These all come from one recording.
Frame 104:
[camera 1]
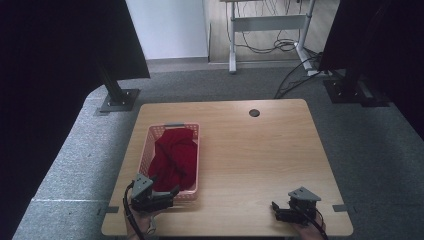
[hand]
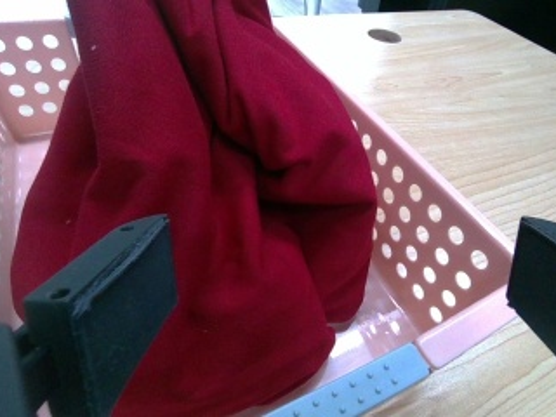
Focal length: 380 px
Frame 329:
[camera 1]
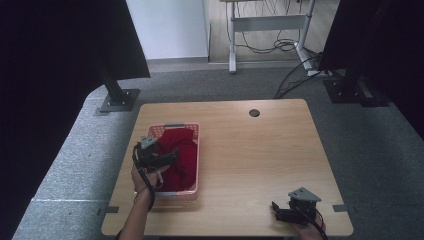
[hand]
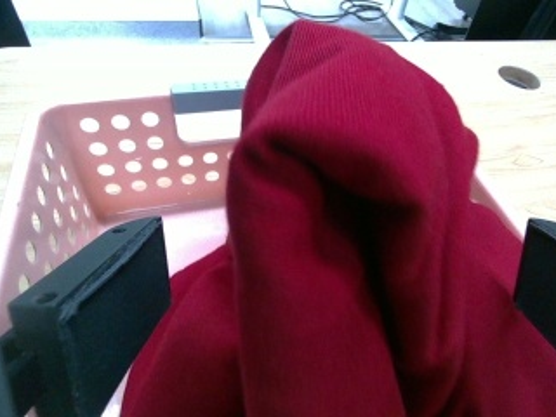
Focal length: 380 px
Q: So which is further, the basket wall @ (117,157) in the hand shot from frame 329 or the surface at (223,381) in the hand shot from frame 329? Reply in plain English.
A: The more distant is the basket wall @ (117,157) in the hand shot from frame 329.
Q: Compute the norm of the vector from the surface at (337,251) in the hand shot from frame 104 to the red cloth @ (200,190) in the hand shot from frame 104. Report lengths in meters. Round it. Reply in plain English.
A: That's roughly 0.08 metres.
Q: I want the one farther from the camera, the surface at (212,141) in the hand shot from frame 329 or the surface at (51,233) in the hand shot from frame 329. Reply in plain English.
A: Probably the surface at (212,141) in the hand shot from frame 329.
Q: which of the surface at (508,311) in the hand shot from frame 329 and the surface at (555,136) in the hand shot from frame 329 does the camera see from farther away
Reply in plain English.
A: the surface at (555,136) in the hand shot from frame 329
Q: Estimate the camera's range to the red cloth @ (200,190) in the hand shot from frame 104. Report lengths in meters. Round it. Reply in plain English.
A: Estimated at 0.13 metres.
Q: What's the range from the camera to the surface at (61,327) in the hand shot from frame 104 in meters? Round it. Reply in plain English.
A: The camera is 0.06 metres from the surface at (61,327) in the hand shot from frame 104.
